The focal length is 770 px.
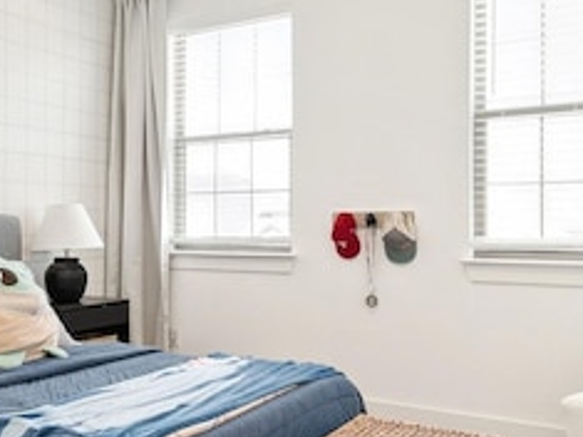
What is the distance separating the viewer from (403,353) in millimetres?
4143

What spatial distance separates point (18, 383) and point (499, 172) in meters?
2.55

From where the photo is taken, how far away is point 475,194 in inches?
159

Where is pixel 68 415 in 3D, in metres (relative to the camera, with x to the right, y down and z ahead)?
(-0.61, 0.53, 2.02)

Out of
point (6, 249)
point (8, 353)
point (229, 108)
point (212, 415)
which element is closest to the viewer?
point (212, 415)

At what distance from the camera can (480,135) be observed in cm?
405

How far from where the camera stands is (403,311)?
13.6 ft

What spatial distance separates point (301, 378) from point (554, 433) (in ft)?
5.50

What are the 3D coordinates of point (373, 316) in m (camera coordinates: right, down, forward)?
(0.40, 0.51, 4.21)

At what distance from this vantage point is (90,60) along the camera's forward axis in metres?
4.73

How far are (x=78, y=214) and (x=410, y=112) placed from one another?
6.01ft

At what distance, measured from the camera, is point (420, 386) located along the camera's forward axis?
4.11 metres

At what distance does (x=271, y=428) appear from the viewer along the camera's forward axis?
2.29 meters

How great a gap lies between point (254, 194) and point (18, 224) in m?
1.40

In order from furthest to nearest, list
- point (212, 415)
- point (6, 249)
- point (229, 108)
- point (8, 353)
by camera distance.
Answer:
1. point (229, 108)
2. point (6, 249)
3. point (8, 353)
4. point (212, 415)

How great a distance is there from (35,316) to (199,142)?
2.11 m

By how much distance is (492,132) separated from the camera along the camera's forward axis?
4027 mm

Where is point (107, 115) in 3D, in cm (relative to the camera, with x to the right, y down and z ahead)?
(-121, -67, 487)

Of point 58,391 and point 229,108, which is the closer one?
point 58,391

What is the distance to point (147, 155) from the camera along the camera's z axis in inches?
187

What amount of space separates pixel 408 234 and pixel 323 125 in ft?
2.52

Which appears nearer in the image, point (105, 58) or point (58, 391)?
point (58, 391)
